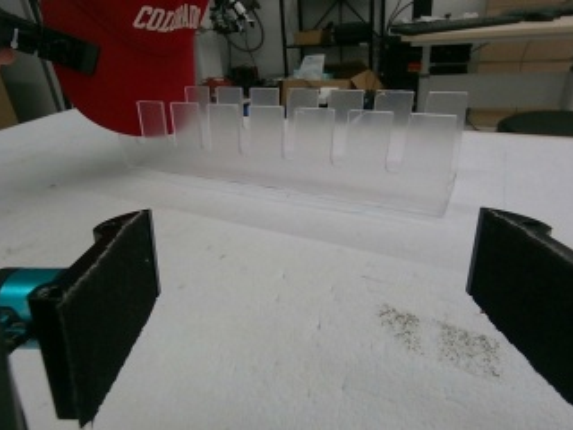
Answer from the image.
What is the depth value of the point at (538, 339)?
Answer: That's 7.9 centimeters.
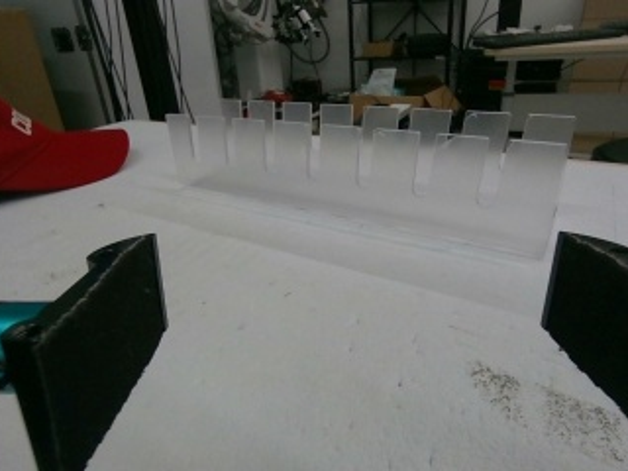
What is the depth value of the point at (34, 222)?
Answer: That's 33.9 centimeters.
